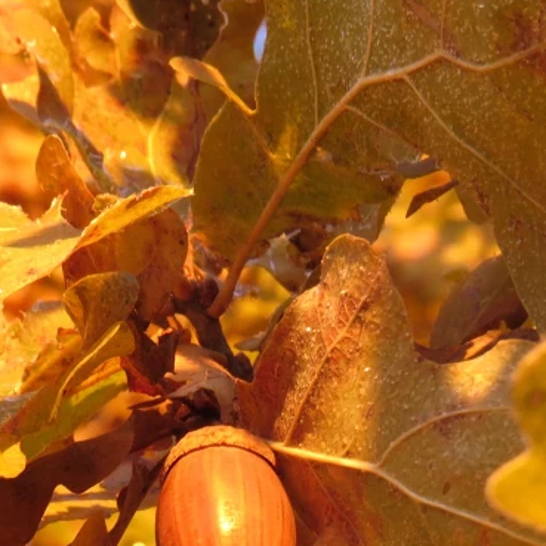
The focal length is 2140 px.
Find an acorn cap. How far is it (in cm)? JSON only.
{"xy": [216, 441], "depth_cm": 25.9}
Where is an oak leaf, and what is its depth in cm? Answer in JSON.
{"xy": [426, 494], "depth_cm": 24.7}
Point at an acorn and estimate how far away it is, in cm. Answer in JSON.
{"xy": [225, 530], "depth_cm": 25.2}
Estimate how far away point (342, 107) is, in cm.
27.1
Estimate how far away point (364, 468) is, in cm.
25.5
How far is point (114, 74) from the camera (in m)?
0.32
